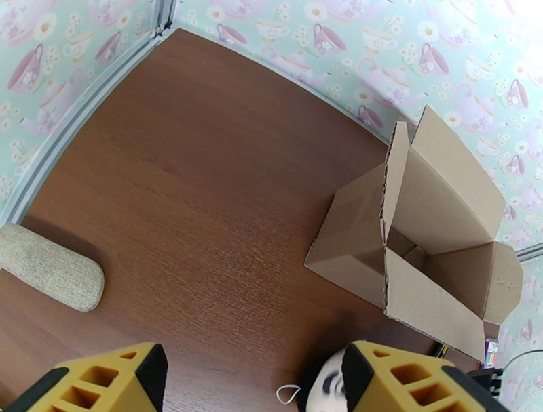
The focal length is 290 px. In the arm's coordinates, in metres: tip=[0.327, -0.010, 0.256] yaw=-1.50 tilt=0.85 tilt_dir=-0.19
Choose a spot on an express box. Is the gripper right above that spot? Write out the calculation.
Express box: pixel (421, 234)
Where the gripper would land: (198, 321)
Offset right in the image ≈ 0.352 m
Offset up in the image ≈ 0.121 m
Image right, in the arm's axes = (cos(yaw), sin(yaw)) = (cos(-1.50), sin(-1.50)) = (0.071, -0.997)
Image up, in the arm's axes = (-sin(yaw), cos(yaw)) = (0.997, 0.071)
Move = offset right × image right + offset up × image up = 0.352 × (0.071, -0.997) + 0.121 × (0.997, 0.071) = (0.146, -0.342) m
Goal = tip + move = (0.327, -0.010) + (0.146, -0.342) = (0.473, -0.352) m
Length of the move = √(0.146² + (-0.342)²) = 0.372 m
Lined up (within 0.02 m)? 0.372 ≥ 0.02, so no
